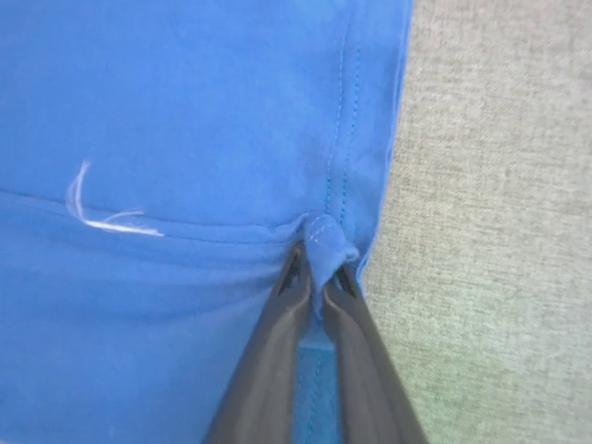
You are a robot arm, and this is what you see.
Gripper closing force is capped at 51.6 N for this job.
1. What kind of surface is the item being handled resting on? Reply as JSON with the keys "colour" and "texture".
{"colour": "greyish beige", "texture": "woven-looking"}
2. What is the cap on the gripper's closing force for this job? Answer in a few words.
51.6 N
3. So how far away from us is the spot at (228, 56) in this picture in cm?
9.9 cm
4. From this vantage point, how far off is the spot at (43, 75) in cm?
10.6 cm
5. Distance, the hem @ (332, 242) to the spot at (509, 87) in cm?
7.4 cm
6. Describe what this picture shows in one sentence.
A dark two-fingered gripper is pinching a fold of blue cloth near its stitched edge, with a white thread lying on the cloth and a greyish-beige textured surface beneath.
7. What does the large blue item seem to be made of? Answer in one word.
Fabric
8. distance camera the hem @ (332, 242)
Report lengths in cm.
8.5 cm
